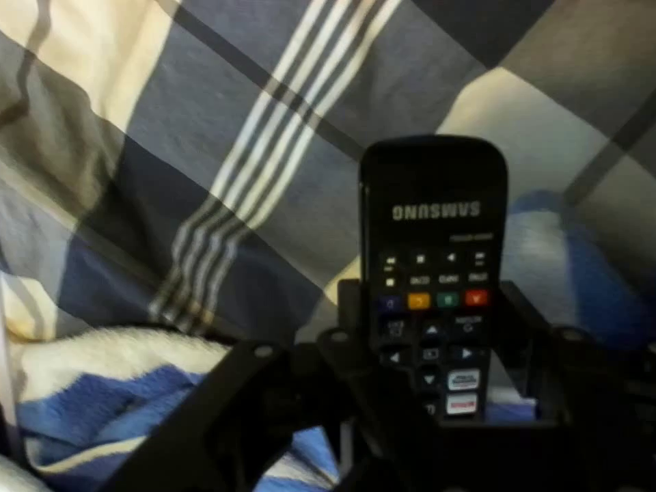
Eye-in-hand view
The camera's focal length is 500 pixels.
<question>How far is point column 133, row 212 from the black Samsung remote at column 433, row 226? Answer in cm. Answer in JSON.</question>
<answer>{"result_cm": 24}</answer>
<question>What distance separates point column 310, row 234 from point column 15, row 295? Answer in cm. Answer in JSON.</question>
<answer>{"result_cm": 22}</answer>
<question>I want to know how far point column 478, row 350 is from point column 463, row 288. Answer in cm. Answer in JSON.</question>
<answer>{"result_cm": 2}</answer>
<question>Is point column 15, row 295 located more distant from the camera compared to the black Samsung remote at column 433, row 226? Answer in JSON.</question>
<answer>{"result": true}</answer>
